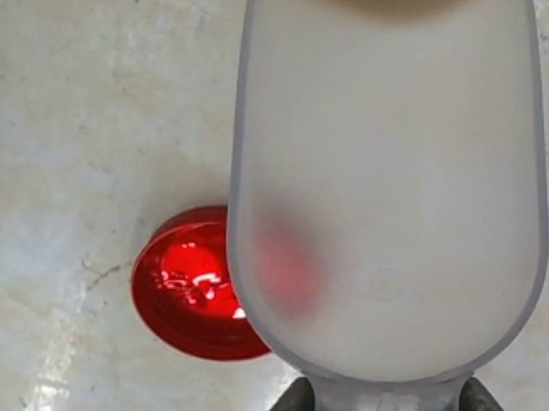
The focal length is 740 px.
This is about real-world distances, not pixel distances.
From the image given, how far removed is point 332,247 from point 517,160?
0.122ft

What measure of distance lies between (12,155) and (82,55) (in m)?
0.046

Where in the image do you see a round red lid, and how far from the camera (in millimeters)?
[184,287], 286 millimeters

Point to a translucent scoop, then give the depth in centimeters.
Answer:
[388, 160], 12.3 centimeters

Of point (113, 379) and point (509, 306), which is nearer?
point (509, 306)

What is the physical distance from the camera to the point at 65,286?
11.67 inches

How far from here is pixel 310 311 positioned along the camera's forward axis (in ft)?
0.389

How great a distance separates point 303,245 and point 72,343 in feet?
0.707

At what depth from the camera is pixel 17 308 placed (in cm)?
30.4

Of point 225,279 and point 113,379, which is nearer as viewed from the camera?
point 225,279

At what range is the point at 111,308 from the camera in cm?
30.1

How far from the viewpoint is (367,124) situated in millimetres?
123

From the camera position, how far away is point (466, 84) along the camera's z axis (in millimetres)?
125

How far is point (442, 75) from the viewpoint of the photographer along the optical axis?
0.409 ft

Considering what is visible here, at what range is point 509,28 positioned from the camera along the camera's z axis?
0.407ft

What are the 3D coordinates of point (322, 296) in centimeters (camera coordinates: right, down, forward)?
(0.8, 1.5, 11.9)

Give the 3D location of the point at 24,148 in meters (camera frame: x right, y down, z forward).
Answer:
(-0.081, -0.018, 0.268)

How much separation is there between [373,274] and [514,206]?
0.029 m

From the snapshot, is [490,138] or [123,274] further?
[123,274]
